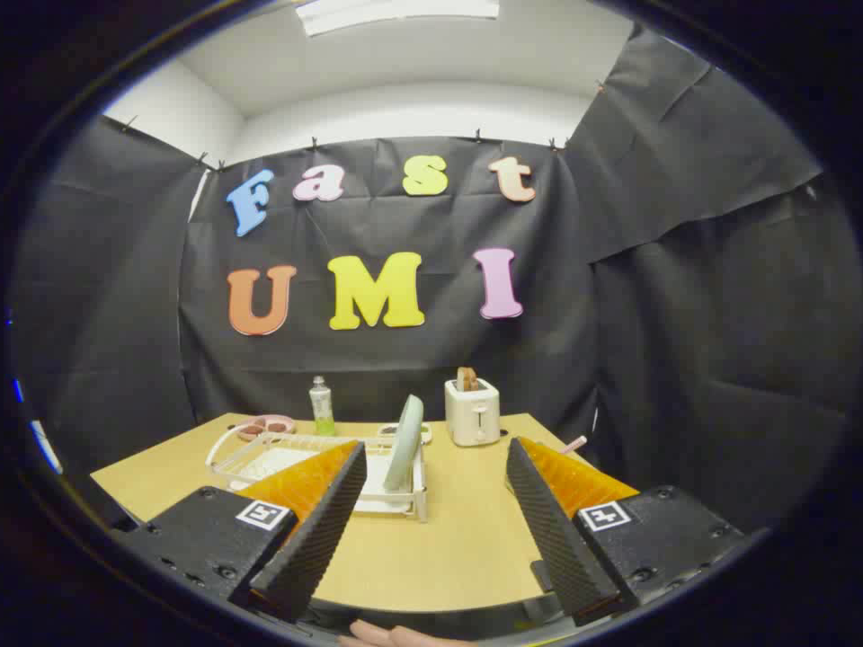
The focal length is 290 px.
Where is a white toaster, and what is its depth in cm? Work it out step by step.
Location: (472, 412)
Edge pixels: (445, 414), (499, 410)
Size in the image = sqrt((499 - 445)**2 + (414 - 410)**2) = 54 px
Physical size ~ 14.0 cm
Depth = focal length * physical size / size in the image = 290 * 14.0 / 54 = 75.2 cm
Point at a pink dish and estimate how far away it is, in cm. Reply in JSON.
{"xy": [266, 426], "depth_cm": 76.4}
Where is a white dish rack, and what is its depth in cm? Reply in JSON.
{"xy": [282, 458], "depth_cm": 56.1}
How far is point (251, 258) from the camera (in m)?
0.967
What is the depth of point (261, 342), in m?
0.967
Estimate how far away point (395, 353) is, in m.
1.042
